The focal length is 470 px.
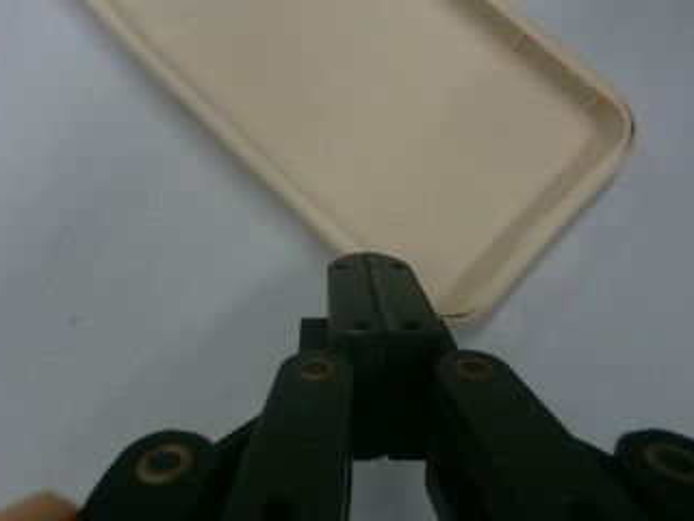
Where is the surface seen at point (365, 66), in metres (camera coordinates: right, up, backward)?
(0.005, 0.055, -0.132)

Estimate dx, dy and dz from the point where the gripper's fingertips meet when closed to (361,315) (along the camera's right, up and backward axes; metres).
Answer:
(-0.003, -0.003, 0.034)

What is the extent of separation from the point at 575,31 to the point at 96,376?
16.3cm

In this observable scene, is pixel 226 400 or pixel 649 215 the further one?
pixel 649 215

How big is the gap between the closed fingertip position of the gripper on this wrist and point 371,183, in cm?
2.9

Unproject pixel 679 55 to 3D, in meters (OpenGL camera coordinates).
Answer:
(0.100, 0.062, -0.145)

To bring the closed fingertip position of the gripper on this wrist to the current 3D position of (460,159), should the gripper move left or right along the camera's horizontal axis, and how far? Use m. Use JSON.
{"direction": "right", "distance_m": 0.025}

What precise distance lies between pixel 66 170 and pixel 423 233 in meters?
0.093

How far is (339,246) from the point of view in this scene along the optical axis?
118 mm

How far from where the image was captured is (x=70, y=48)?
12.4cm

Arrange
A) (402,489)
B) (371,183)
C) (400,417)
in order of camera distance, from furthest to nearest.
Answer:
(371,183), (402,489), (400,417)

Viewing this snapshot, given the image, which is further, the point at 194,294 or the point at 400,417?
the point at 194,294

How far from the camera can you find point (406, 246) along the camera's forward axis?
121mm

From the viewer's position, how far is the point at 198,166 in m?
0.120

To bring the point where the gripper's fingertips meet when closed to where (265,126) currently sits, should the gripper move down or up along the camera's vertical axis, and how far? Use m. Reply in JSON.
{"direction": "up", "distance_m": 0.042}

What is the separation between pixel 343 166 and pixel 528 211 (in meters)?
0.050

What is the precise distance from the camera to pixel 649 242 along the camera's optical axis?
0.422 ft

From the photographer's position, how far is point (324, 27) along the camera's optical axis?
134 mm

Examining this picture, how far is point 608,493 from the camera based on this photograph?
4.7 cm

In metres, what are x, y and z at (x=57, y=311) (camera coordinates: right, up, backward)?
(-0.069, -0.012, -0.108)

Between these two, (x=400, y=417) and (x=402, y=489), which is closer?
(x=400, y=417)

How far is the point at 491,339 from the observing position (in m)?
0.117

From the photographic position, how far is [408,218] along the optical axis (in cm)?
12.3

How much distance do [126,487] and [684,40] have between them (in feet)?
0.601

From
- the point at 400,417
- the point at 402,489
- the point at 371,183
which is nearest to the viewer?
the point at 400,417

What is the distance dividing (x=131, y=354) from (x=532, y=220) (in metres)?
0.106

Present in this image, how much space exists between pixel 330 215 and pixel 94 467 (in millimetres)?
80
